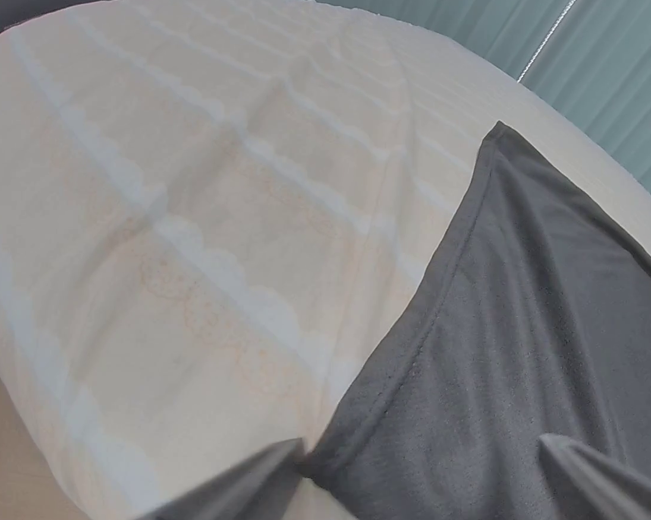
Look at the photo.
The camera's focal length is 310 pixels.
Camera distance of the surface at column 175, row 219? (Unit: cm) Reply in plain English.
Answer: Somewhere near 14.5 cm.
Camera distance of the surface at column 280, row 145? (Unit: cm) Reply in plain English.
Answer: Somewhere near 20.0 cm.
Camera distance of the surface at column 206, row 318? (Unit: cm) Reply in plain English.
Answer: Somewhere near 11.9 cm.
Camera distance of the surface at column 316, row 342? (Unit: cm) Reply in plain English.
Answer: Somewhere near 12.1 cm.
Camera distance of the surface at column 327, row 376? (Unit: cm) Reply in plain English.
Answer: Somewhere near 11.3 cm.
Camera distance of the surface at column 628, row 190? (Unit: cm) Reply in plain English.
Answer: Somewhere near 54.4 cm.
